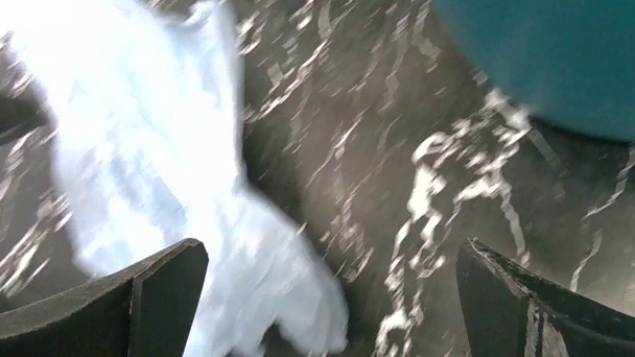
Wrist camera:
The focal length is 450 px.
Q: State the distance between the gripper fingertips and the trash bag at [136, 68].
(a) 222 mm
(b) 719 mm
(c) 486 mm
(d) 329 mm
A: (a)
